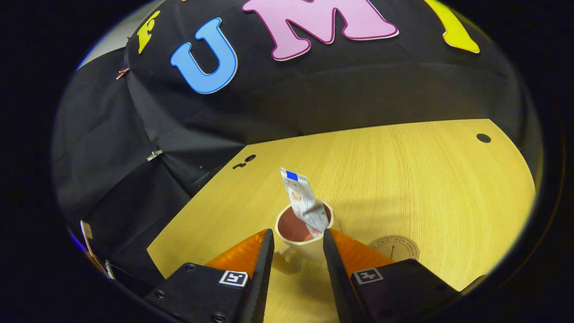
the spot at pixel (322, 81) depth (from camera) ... 16.9 in
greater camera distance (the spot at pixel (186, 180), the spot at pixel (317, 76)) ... the spot at pixel (186, 180)
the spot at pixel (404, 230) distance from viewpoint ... 7.3 in
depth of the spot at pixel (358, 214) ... 10.2 in
